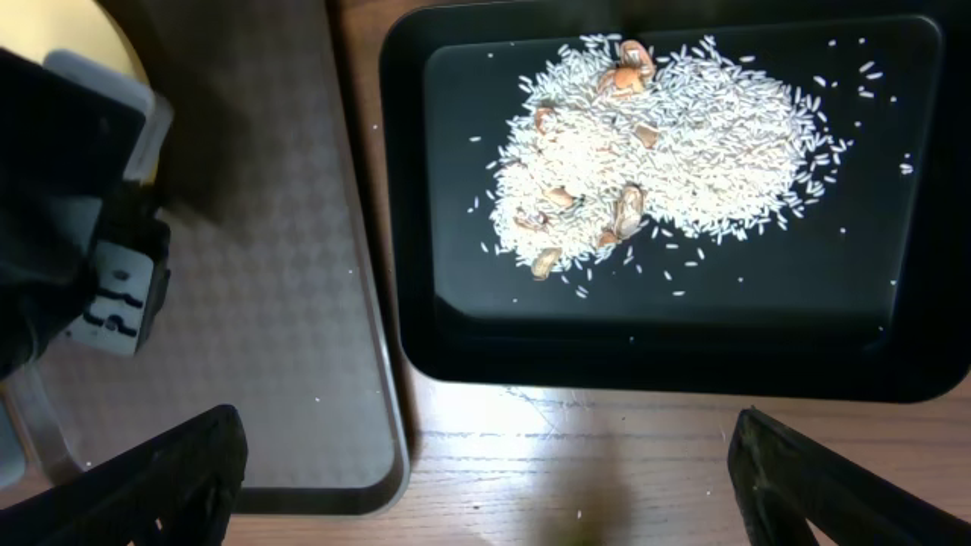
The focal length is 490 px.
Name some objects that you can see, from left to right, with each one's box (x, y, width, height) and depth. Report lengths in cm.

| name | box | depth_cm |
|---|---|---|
| gray baking tray | [11, 0, 399, 516] | 32.0 |
| black rectangular tray | [381, 0, 587, 402] | 25.7 |
| white rice pile | [490, 35, 357, 236] | 24.7 |
| brown nut | [513, 209, 35, 23] | 27.0 |
| brown nut | [531, 247, 30, 34] | 27.7 |
| brown nut | [543, 188, 30, 20] | 26.7 |
| brown nut | [613, 185, 32, 55] | 26.0 |
| brown nut | [614, 67, 29, 26] | 24.4 |
| brown nut | [621, 39, 34, 40] | 24.3 |
| brown nut | [634, 124, 26, 25] | 25.1 |

